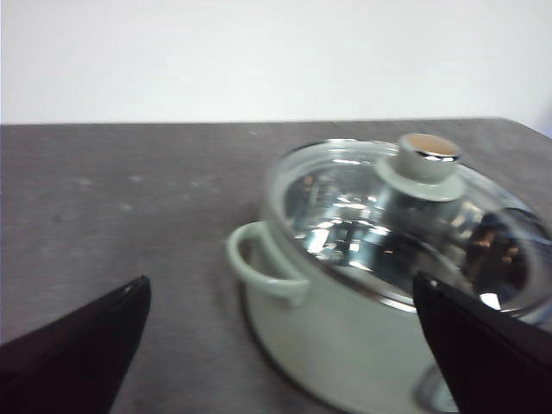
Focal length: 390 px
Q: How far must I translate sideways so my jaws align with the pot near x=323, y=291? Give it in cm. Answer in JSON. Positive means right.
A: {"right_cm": 2.7}
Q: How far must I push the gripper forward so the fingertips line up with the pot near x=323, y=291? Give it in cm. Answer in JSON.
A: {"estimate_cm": 10.8}
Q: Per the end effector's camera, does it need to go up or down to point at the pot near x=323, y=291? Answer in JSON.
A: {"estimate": "down"}
